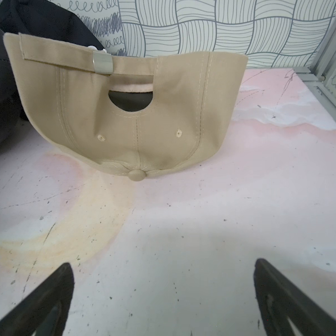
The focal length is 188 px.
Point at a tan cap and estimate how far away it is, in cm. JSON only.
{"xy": [127, 116], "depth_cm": 23.9}
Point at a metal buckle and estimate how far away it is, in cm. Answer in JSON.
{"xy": [103, 63], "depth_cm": 19.8}
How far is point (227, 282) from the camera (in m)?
0.151
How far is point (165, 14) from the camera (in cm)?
33.8
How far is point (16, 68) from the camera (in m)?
0.149
